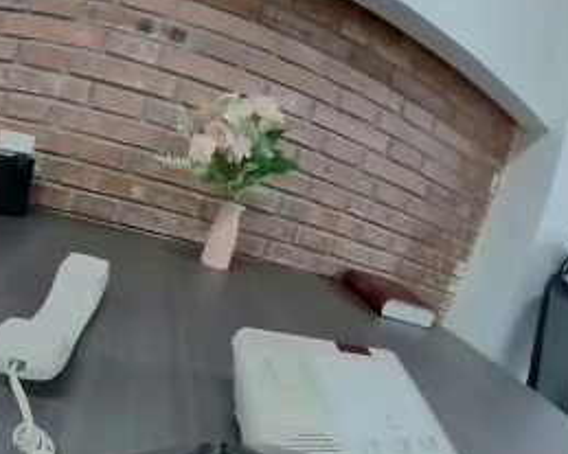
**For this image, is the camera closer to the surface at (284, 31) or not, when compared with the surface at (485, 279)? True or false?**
true

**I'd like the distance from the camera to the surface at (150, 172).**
27.3 inches

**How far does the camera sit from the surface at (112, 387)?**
8.1 inches

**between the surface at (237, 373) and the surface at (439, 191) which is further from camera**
the surface at (439, 191)

